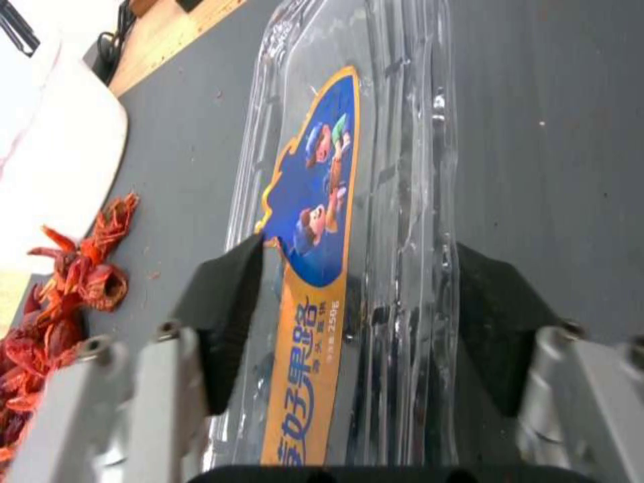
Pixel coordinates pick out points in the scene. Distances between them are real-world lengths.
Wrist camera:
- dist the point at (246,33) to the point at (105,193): 0.209 m.
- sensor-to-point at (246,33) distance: 0.316 m.
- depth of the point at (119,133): 0.381 m.
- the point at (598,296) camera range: 0.106 m.
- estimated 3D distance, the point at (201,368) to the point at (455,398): 0.090 m.
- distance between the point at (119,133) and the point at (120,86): 0.152 m.
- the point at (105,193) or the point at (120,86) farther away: The point at (120,86).
